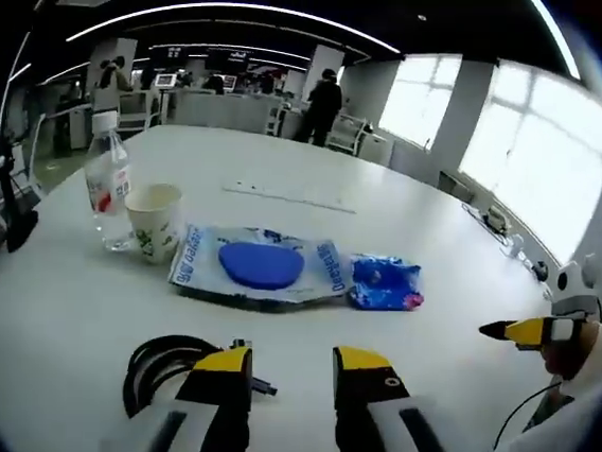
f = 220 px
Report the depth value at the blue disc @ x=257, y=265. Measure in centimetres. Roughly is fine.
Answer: 27
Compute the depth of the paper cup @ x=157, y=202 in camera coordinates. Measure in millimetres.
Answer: 233
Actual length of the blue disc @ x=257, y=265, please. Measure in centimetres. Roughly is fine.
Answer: 10
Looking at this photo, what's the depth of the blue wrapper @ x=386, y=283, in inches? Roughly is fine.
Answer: 12
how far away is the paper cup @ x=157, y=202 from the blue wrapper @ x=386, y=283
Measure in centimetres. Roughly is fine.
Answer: 33
